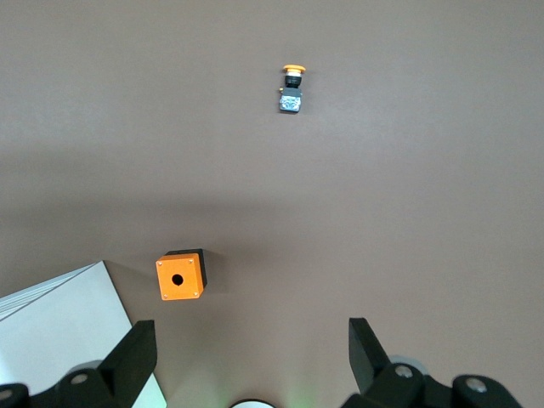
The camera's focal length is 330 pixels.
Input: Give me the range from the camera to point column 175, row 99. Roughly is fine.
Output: About 61 cm from the camera.
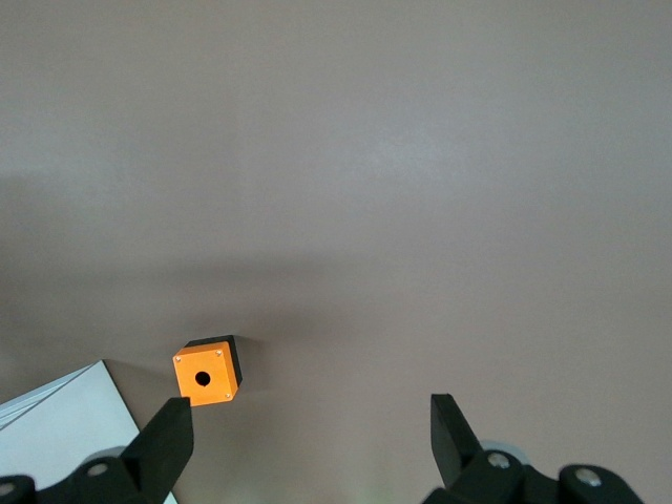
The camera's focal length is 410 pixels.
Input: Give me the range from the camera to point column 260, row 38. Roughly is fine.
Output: About 57 cm from the camera.
